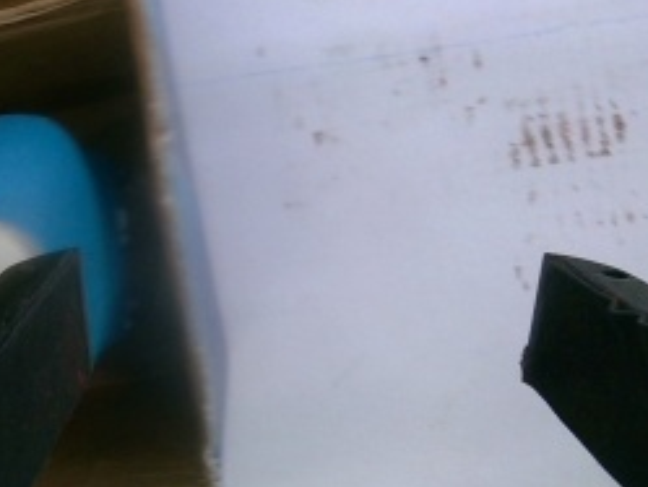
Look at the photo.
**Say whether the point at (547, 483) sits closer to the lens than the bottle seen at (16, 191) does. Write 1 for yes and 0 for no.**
0

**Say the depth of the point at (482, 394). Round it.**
The point at (482, 394) sits about 35 cm away.

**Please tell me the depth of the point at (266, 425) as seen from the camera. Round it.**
About 33 cm from the camera.

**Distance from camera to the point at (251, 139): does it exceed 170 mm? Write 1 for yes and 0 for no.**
1

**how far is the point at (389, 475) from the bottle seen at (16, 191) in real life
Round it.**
Best guess: 28 cm.

